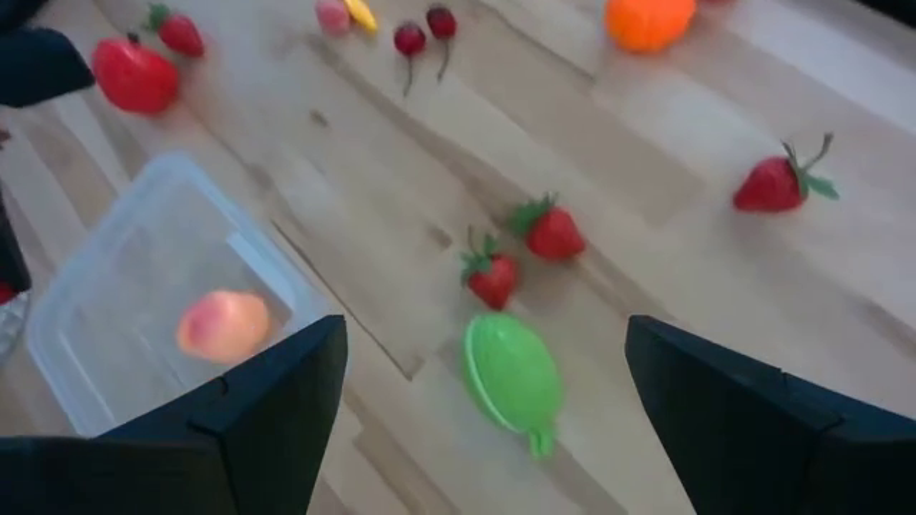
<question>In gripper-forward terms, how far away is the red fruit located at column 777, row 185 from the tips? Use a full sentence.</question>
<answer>The along-axis distance from the fingertips to the red fruit located at column 777, row 185 works out to 15.1 cm.</answer>
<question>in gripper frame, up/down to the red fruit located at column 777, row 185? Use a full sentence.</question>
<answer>Viewed through the wrist-mounted camera, the red fruit located at column 777, row 185 is displaced vertically from the gripper's boresight by 0.3 cm up.</answer>
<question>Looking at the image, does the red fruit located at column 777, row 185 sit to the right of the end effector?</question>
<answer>Yes</answer>
